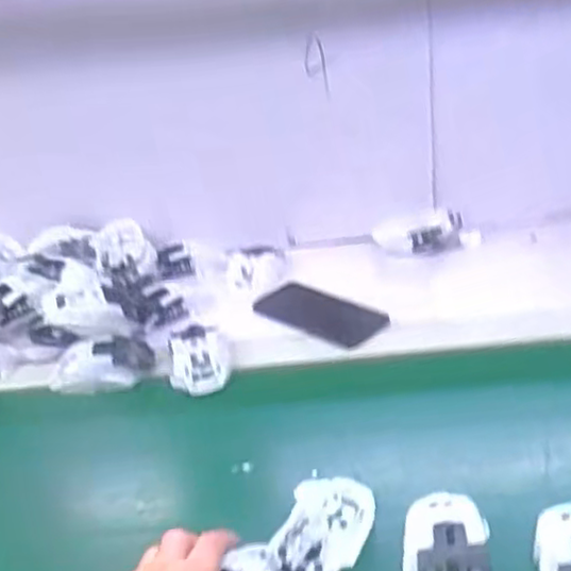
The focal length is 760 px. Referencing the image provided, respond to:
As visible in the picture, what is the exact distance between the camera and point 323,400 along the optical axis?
0.78 m

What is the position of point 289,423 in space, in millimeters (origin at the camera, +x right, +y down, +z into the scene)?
(5, 144, 768)

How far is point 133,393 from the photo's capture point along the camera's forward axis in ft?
2.77

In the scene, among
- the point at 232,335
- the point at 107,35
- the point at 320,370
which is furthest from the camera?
the point at 107,35

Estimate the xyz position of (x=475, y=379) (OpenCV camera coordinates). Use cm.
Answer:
(19.5, 9.6, 75.3)

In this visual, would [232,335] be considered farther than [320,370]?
Yes

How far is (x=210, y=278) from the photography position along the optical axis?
1026 millimetres

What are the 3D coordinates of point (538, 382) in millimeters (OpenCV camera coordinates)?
(252, 97, 730)

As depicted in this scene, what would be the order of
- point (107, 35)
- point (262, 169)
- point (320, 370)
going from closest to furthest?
point (320, 370) → point (107, 35) → point (262, 169)

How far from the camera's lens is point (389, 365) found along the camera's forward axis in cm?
79.8

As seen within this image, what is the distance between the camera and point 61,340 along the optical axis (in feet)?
2.87

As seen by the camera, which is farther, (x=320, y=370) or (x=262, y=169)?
(x=262, y=169)

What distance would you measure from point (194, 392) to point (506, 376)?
325 millimetres

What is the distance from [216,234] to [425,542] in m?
0.76

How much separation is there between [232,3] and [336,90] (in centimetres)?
17.2

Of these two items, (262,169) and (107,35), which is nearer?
(107,35)

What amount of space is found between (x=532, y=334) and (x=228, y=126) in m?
0.53

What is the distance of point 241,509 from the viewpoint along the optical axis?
782 mm

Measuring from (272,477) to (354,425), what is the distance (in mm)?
101

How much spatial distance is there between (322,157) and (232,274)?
24.2 centimetres

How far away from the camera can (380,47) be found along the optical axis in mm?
1006

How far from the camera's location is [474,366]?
76.8 cm

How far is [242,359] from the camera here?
85.0 centimetres
